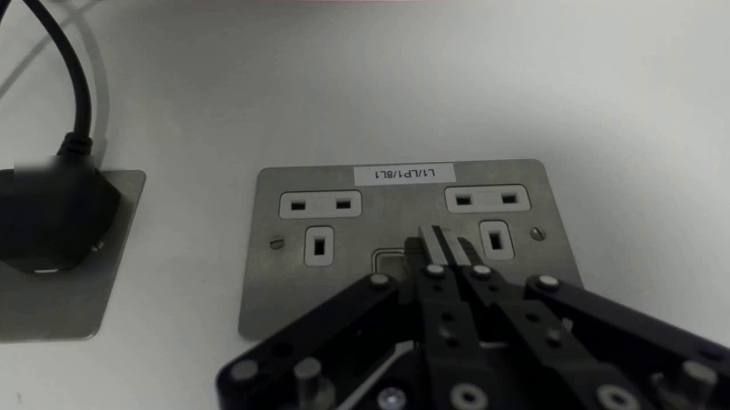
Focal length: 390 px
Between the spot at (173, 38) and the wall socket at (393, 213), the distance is 196 millimetres.
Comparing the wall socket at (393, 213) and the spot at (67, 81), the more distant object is the spot at (67, 81).
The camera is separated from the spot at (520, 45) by 249 millimetres.
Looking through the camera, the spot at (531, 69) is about 238 millimetres away.
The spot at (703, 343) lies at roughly 94 millimetres from the camera.
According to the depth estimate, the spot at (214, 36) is 261 millimetres from the camera.
